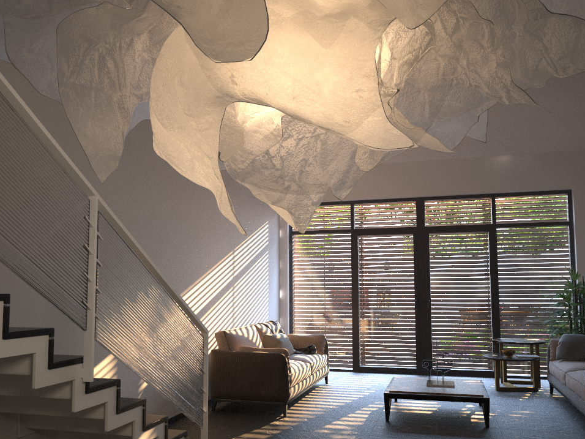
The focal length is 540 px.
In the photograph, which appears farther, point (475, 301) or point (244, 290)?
point (475, 301)

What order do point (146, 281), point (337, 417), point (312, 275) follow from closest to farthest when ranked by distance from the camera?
point (146, 281)
point (337, 417)
point (312, 275)

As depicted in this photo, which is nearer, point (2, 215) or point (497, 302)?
point (2, 215)

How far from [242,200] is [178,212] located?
78.9 inches

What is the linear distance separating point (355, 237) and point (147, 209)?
15.5 ft

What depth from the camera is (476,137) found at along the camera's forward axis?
1.18 metres

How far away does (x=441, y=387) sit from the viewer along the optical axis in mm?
5882

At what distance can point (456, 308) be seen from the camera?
28.8ft

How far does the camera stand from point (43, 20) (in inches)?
30.2

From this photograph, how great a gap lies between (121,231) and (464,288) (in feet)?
22.5

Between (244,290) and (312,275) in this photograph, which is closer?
(244,290)

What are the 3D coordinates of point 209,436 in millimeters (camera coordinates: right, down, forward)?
(-784, 2047, 5022)

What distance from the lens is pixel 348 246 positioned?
9.38m

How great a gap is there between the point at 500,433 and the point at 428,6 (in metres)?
5.33

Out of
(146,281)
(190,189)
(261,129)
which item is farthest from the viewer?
(190,189)

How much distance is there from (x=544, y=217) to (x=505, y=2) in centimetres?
871

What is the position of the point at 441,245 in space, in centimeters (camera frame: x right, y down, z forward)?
(246, 44, 897)

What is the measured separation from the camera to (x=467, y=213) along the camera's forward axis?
8.93 metres

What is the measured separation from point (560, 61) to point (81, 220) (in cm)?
259

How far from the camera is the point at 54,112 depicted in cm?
407

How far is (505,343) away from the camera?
25.3 ft

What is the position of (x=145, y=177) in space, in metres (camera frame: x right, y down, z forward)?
(-1.43, -0.41, 5.29)

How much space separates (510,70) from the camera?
83cm
